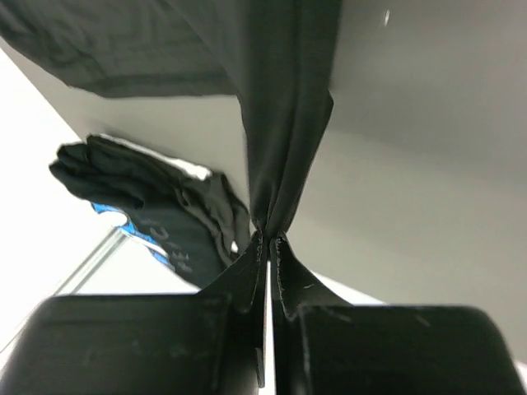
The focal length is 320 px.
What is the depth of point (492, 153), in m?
0.158
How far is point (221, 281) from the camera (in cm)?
9.0
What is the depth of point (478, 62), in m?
0.131
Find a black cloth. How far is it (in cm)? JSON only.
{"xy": [200, 213], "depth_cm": 34.8}
